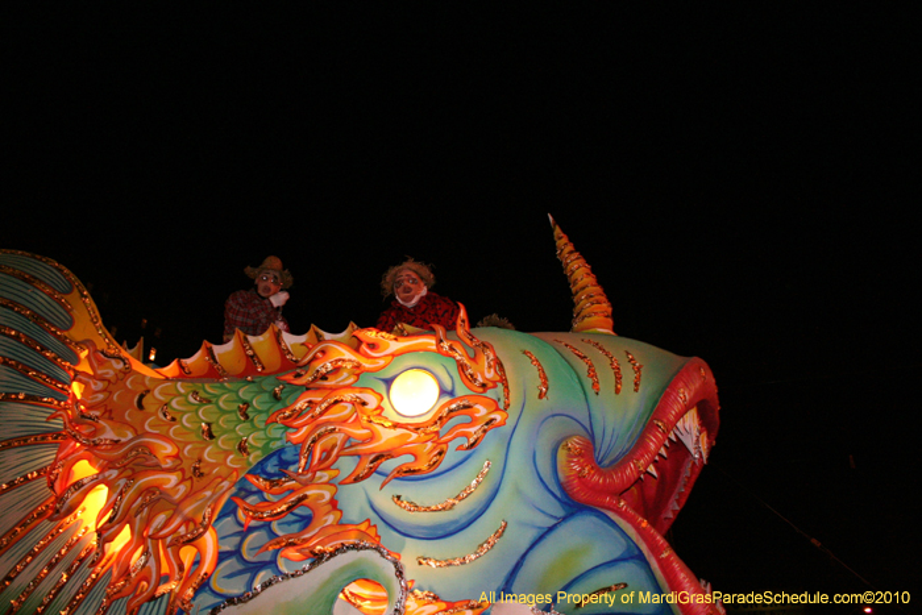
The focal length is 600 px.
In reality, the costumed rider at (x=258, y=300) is 0.48 m wide.
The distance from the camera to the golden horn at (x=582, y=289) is 5.10 m.
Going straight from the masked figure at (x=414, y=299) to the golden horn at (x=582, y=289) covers 1.46 m.
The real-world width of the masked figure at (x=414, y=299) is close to 0.59 m.
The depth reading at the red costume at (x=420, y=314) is 4.74 m.
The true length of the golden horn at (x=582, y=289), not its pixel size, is 1.09 m.
